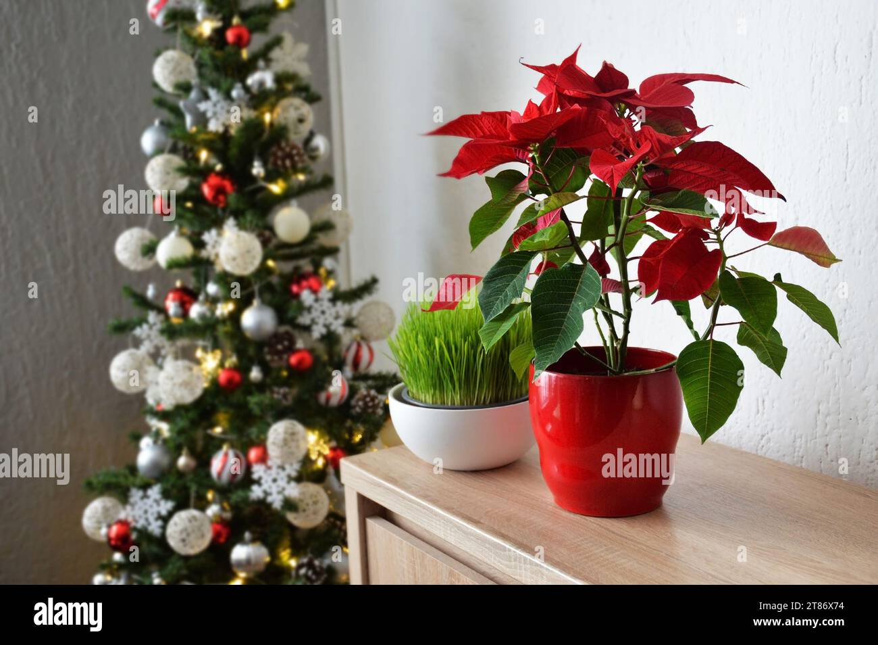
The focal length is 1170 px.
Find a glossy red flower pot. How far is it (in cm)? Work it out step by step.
Pixel: (606, 431)
Edges: (602, 347), (608, 516)
Size in pixels = sqrt((608 - 602)^2 + (516 - 347)^2) = 169 px
Physical size ≈ 15.7 cm
Distance from the camera = focal length * physical size / size in pixels = 1170 * 15.7 / 169 = 108.7 cm
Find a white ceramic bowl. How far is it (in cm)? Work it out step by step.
Pixel: (462, 433)
Edges: (394, 424), (532, 441)
Size in pixels = sqrt((532 - 394)^2 + (441 - 424)^2) = 139 px
Physical size ≈ 14.8 cm
Distance from the camera = focal length * physical size / size in pixels = 1170 * 14.8 / 139 = 124.6 cm
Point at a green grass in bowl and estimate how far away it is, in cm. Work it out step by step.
Pixel: (456, 357)
Edges: (388, 340), (527, 375)
Size in pixels = sqrt((527 - 388)^2 + (375 - 340)^2) = 143 px
Physical size ≈ 15.4 cm
Distance from the camera = focal length * physical size / size in pixels = 1170 * 15.4 / 143 = 126.0 cm
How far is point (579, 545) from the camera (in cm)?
105.2
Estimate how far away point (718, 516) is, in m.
1.098
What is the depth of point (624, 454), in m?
1.081
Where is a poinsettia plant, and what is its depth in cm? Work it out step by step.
Pixel: (623, 214)
Edges: (483, 113), (781, 362)
Size in pixels = sqrt((781 - 483)^2 + (362 - 113)^2) = 388 px
Physical size ≈ 34.2 cm
Distance from the camera = focal length * physical size / size in pixels = 1170 * 34.2 / 388 = 103.1 cm
